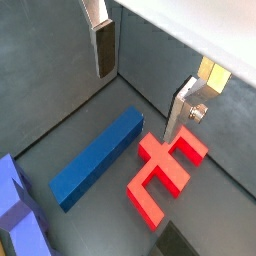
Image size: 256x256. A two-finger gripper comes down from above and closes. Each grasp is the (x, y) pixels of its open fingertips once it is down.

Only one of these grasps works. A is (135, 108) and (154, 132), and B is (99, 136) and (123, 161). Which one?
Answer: B

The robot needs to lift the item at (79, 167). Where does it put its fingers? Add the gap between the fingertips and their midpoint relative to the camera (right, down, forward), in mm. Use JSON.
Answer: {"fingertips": [[82, 146], [111, 182]], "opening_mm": 87, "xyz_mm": [-56, 51, 309]}

